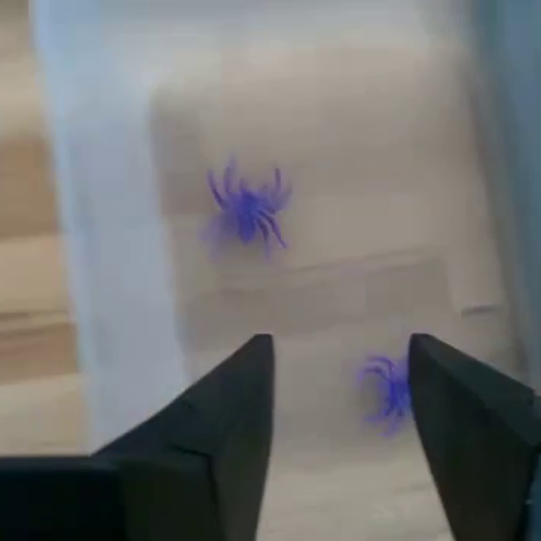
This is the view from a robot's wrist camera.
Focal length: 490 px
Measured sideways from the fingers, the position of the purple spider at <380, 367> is 1.4 centimetres to the right.
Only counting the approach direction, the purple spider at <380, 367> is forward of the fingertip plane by 3.9 centimetres.
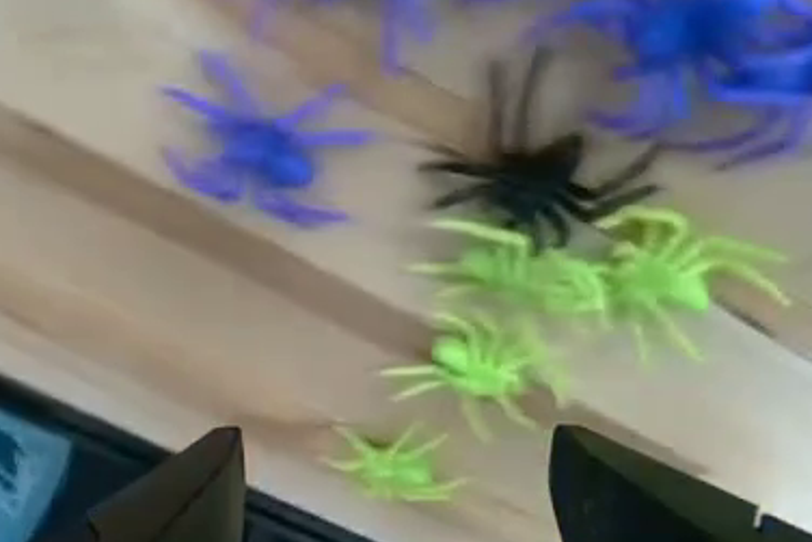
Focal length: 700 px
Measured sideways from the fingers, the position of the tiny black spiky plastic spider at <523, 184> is 1.6 centimetres to the right.
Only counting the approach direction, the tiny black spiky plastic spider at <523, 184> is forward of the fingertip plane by 0.8 centimetres.
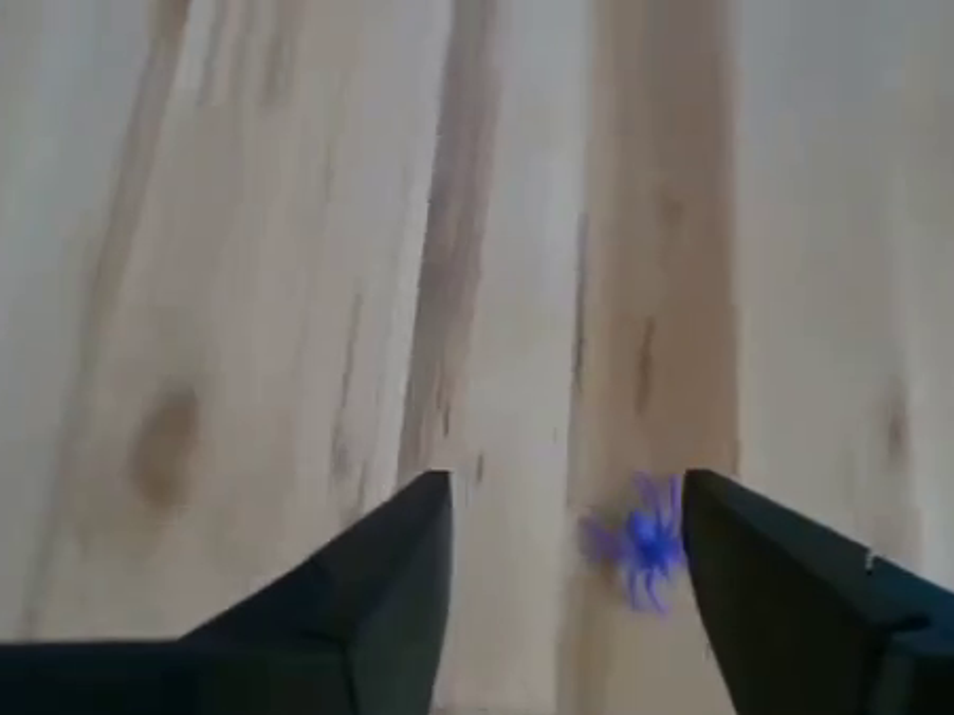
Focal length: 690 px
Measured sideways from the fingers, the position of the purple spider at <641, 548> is 2.2 centimetres to the right.
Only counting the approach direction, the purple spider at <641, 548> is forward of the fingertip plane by 5.0 centimetres.
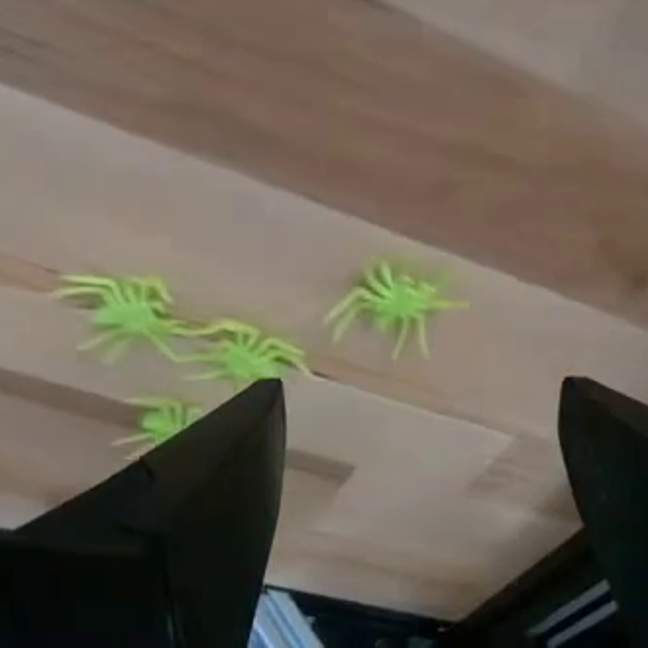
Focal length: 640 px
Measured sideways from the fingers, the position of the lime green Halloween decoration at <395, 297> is 0.5 centimetres to the left.
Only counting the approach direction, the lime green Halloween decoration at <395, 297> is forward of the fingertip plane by 4.9 centimetres.
